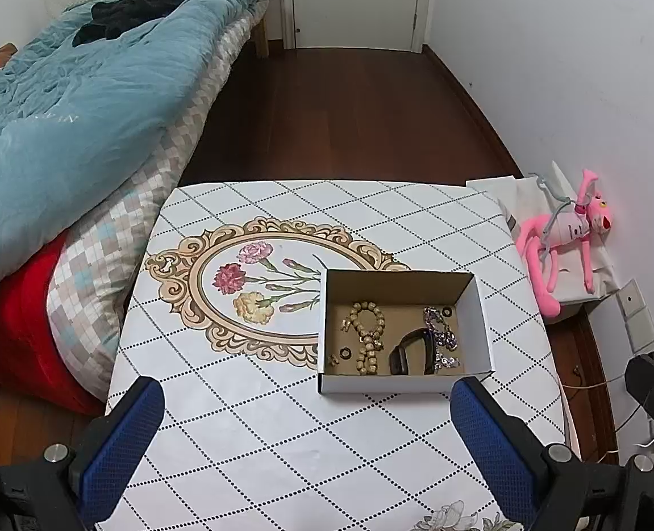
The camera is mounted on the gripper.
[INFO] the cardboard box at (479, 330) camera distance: 35 cm
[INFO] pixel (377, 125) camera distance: 145 cm
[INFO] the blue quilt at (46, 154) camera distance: 38 cm
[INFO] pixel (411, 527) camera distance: 28 cm
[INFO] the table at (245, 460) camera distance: 32 cm
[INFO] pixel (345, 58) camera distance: 193 cm
